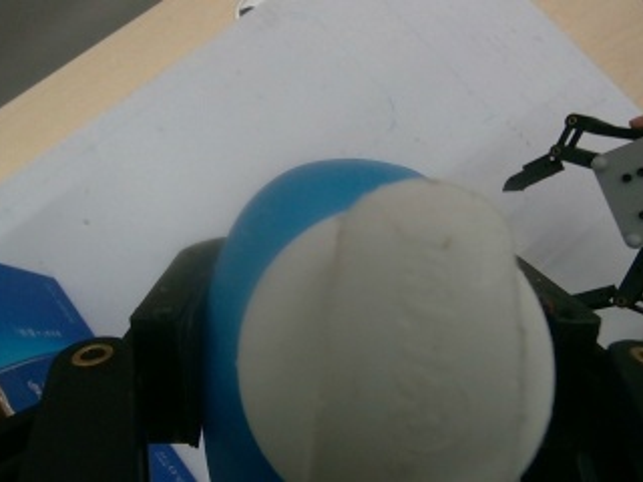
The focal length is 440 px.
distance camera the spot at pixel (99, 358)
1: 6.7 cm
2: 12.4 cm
1
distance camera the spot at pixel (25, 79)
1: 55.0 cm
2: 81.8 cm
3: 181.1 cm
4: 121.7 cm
4
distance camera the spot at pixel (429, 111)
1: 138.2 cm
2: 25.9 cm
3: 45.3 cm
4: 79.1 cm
3
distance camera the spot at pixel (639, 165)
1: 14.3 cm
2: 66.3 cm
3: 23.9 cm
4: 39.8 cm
3
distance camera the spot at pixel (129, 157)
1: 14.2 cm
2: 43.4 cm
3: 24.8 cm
2
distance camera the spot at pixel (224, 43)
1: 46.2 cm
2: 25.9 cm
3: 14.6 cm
1
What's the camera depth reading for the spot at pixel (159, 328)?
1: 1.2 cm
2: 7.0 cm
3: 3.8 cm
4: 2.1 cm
2
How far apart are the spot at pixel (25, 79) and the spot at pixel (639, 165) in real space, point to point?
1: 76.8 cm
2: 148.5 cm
2
